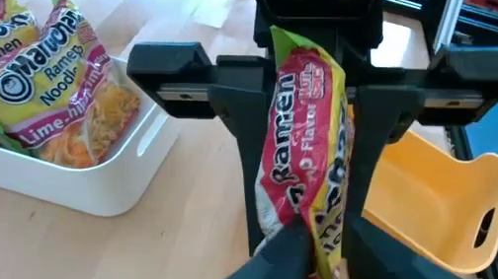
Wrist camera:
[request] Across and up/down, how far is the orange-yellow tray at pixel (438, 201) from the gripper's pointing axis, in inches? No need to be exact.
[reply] Right: 6 in, down: 4 in
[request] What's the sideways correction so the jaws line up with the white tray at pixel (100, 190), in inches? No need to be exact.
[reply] Left: 6 in
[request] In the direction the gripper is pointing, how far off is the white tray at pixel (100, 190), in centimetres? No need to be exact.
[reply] About 11 cm
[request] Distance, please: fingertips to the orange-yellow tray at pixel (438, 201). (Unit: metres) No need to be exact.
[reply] About 0.28 m
